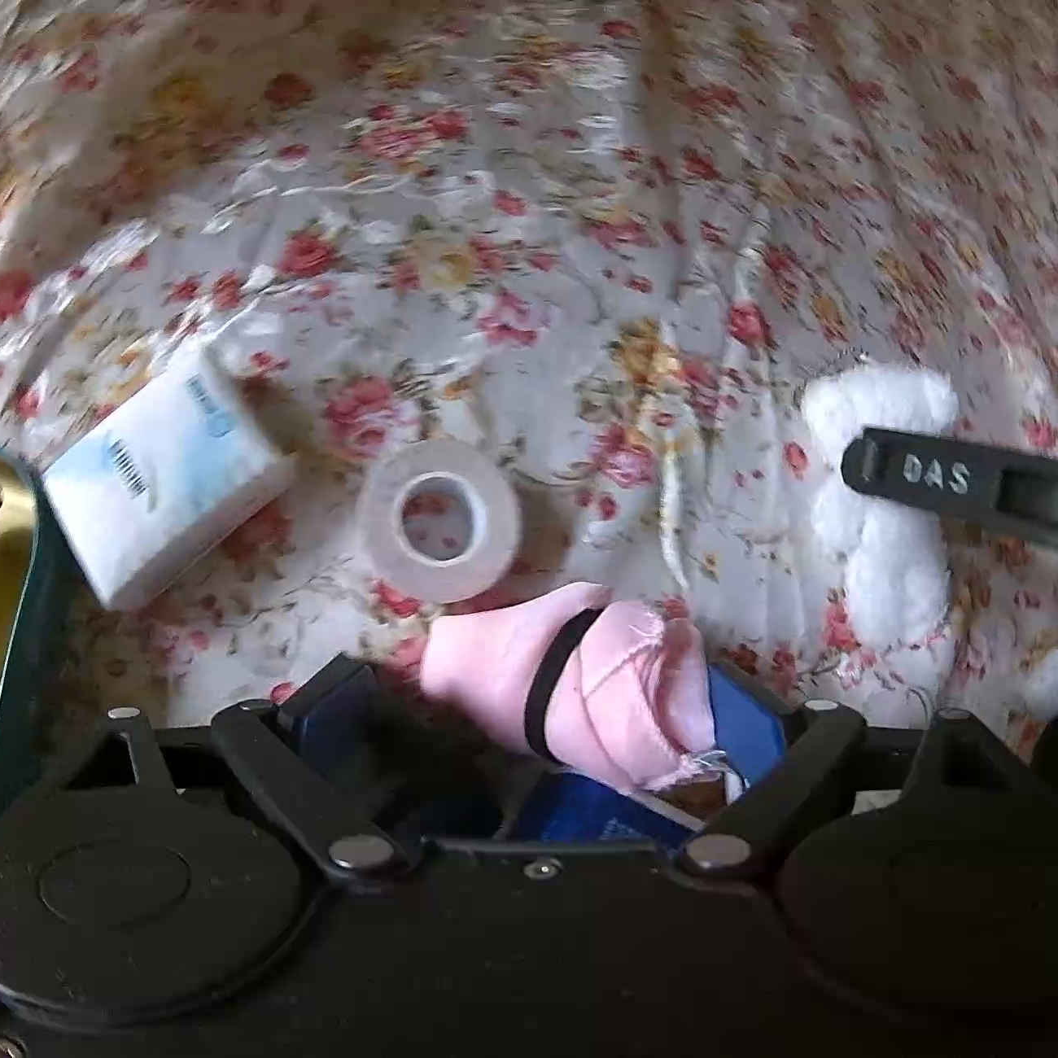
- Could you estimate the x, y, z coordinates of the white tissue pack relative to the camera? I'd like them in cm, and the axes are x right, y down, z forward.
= -10.9, -1.5, 15.1
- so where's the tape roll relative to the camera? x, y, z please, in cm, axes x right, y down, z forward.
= -3.3, -0.7, 18.6
